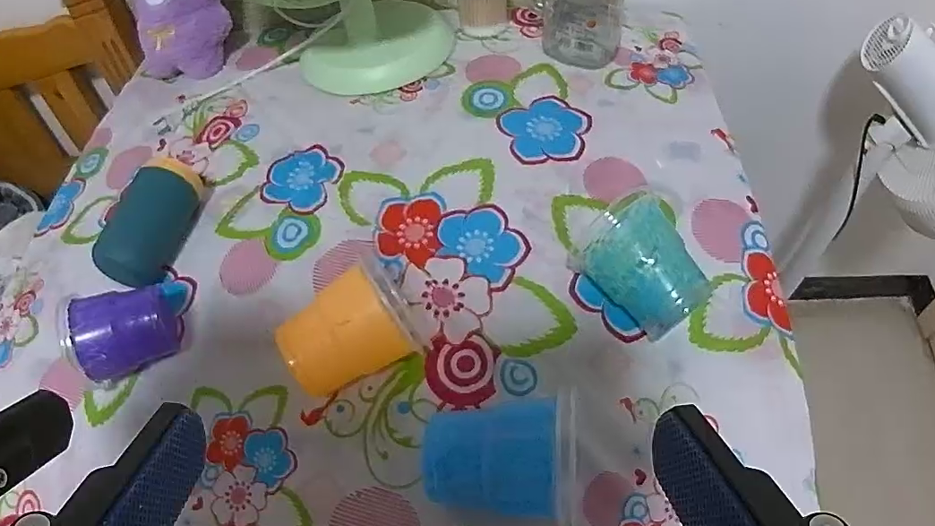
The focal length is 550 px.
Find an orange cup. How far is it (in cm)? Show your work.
Location: (347, 329)
Edges: (312, 300), (366, 377)
Span in pixels = √((366 − 312)² + (377 − 300)²) = 94 px
Actual span ≈ 5.8 cm
Depth = focal length × actual span / span in pixels = 550 × 5.8 / 94 = 33.9 cm
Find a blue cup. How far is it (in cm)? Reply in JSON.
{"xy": [501, 466], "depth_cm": 25.9}
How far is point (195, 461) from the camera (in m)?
0.106
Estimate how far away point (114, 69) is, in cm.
68.1
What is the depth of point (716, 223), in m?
0.399
